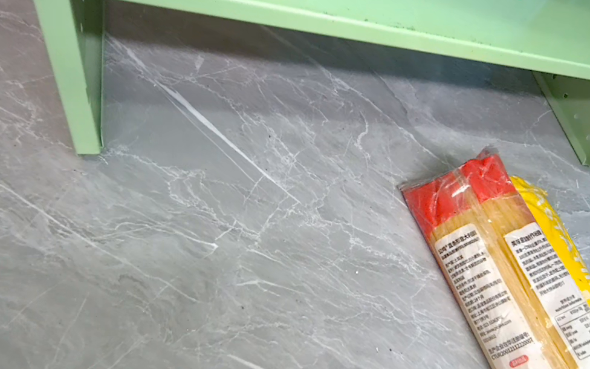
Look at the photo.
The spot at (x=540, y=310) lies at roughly 26 cm from the camera.
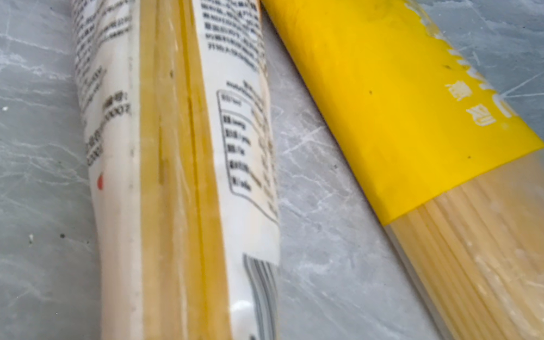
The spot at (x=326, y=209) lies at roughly 16 cm from the camera.
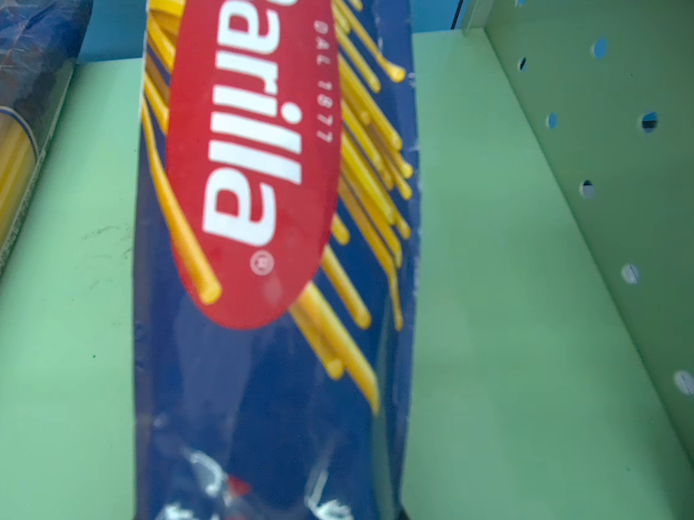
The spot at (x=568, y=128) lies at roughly 16 cm from the camera.
